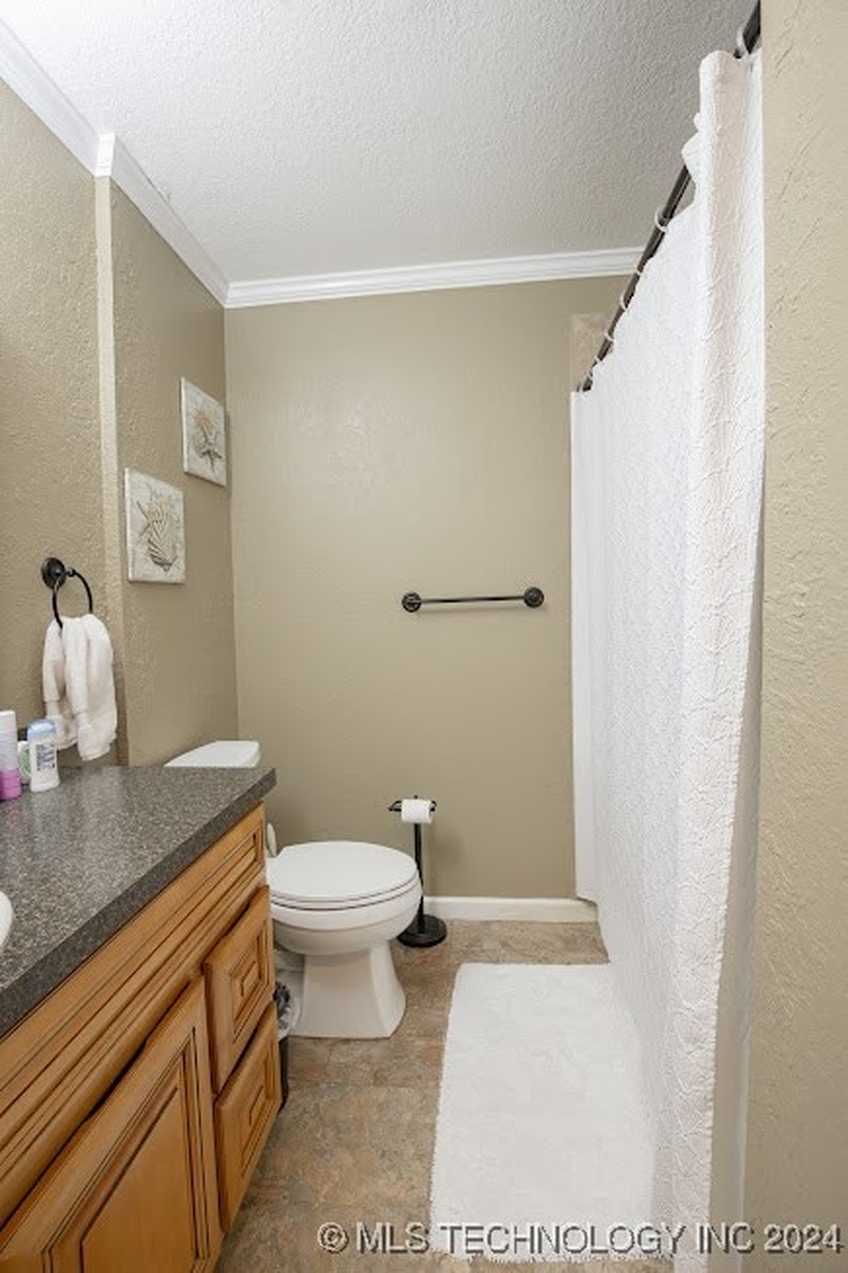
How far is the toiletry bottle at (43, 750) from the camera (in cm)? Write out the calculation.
Endpoints: (40, 719), (45, 791)
Physical size ≈ 14.3 cm
Size in the image = √((45 − 40)² + (791 − 719)²) = 72 px
Focal length ≈ 610 px
Distance = focal length × physical size / size in the image = 610 × 14.3 / 72 = 121.2 cm
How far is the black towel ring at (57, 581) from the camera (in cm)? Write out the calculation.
Endpoints: (42, 563), (61, 625)
Physical size ≈ 14.8 cm
Size in the image = √((61 − 42)² + (625 − 563)²) = 65 px
Distance = focal length × physical size / size in the image = 610 × 14.8 / 65 = 138.9 cm
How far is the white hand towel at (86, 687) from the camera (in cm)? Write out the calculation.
Endpoints: (85, 614), (95, 760)
Physical size ≈ 33.0 cm
Size in the image = √((95 − 85)² + (760 − 614)²) = 146 px
Distance = focal length × physical size / size in the image = 610 × 33.0 / 146 = 137.9 cm
